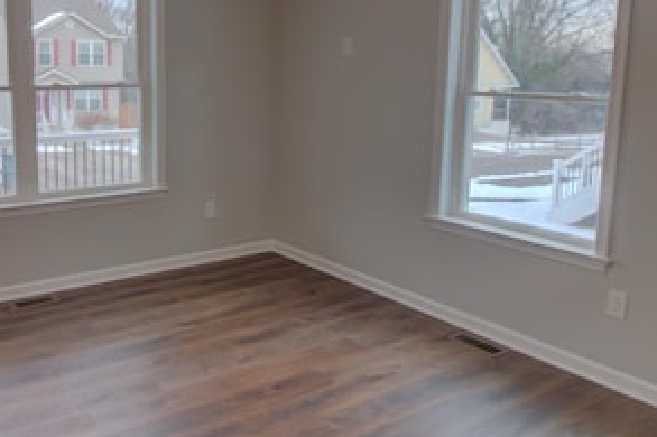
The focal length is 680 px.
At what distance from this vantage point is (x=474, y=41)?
3.82 metres

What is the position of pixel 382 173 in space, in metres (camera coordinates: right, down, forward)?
(0.30, -0.29, 4.32)

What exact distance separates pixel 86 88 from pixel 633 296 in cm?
309

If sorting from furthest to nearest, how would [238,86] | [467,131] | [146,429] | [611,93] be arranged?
[238,86] > [467,131] > [611,93] > [146,429]

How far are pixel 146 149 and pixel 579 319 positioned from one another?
8.79ft

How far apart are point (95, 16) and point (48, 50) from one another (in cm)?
39

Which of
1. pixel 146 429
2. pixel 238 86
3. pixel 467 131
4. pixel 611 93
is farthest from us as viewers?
pixel 238 86

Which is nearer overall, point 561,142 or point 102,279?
point 561,142

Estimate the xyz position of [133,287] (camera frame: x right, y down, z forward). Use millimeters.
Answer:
(-1248, 444, 4184)

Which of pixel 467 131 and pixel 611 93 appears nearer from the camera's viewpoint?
pixel 611 93

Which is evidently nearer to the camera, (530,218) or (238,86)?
(530,218)

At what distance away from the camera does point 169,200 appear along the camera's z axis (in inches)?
178

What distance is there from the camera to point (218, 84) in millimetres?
4602

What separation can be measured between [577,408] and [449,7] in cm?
205

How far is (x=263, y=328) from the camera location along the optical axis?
3751mm

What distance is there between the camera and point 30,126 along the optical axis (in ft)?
12.3

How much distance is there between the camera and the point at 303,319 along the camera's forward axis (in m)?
3.92

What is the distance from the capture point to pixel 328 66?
4.53m

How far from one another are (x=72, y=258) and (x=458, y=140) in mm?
2416

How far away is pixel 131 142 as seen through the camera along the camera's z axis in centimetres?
433

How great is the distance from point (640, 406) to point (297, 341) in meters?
1.50

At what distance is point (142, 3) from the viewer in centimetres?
416

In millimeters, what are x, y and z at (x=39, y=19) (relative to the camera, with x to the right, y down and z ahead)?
(-1709, -1184, 3695)
